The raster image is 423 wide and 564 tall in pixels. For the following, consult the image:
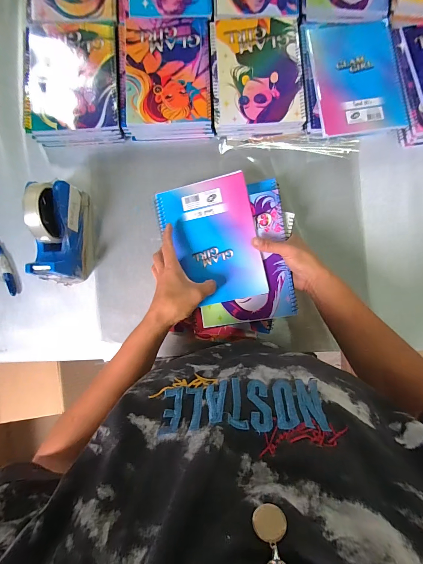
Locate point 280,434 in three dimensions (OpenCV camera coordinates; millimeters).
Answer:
(49, 108, 192)

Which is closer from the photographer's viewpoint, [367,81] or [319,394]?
[319,394]

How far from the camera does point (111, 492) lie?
0.168m

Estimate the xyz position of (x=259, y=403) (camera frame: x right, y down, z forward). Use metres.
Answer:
(0.039, 0.098, 0.219)

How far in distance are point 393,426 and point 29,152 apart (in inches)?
25.66

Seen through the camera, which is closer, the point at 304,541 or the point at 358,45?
the point at 304,541

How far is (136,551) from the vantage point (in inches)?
5.46

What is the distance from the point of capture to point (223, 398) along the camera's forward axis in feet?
0.724

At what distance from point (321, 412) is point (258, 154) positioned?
45.5 centimetres

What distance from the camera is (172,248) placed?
40.6 cm

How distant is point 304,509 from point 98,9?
2.424 ft

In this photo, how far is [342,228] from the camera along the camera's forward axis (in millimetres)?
498

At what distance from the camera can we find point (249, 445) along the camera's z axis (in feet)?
0.634

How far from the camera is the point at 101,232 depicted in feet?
1.624

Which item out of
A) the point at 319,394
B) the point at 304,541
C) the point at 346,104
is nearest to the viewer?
the point at 304,541

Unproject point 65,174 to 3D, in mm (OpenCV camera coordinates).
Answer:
(-269, -198, 498)

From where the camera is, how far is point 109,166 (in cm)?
50.4

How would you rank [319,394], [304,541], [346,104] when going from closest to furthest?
1. [304,541]
2. [319,394]
3. [346,104]

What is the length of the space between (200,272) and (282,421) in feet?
0.880

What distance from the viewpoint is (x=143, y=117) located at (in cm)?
46.8

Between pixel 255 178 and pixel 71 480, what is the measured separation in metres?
0.502

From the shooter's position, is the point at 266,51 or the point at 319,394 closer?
the point at 319,394

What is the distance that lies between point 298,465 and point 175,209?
377mm
